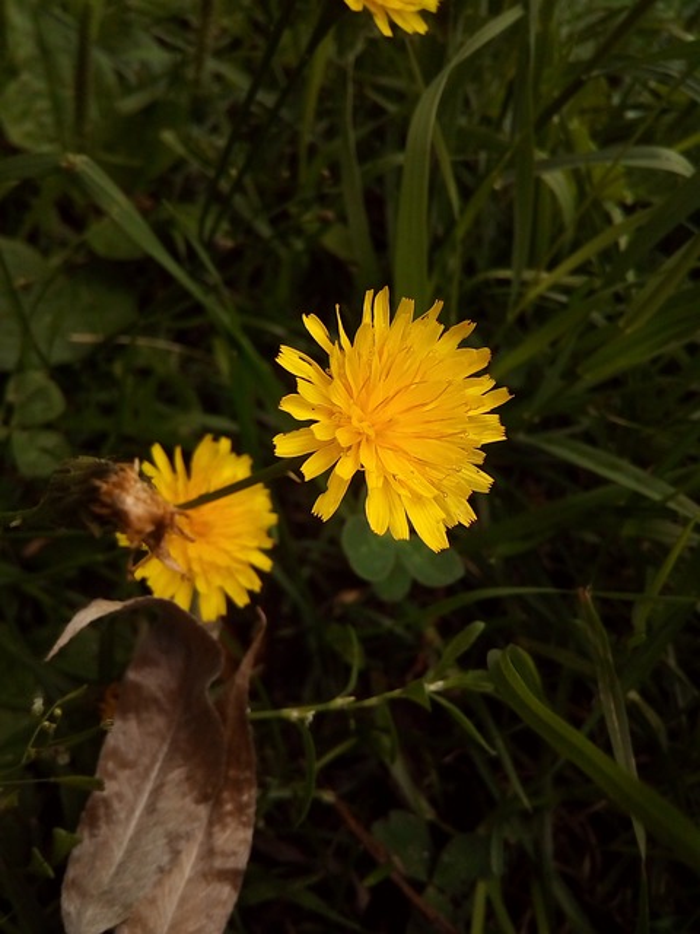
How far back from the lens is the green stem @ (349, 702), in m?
Its depth is about 0.228 m.

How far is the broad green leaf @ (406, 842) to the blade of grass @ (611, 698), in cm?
The distance is about 4.8 cm.

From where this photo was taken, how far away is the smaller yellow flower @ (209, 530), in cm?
Depth: 23.8 cm.

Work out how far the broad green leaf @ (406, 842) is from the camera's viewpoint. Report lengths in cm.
I'd say 26.1 cm.

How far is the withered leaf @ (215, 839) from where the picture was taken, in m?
Estimated at 0.226 m.

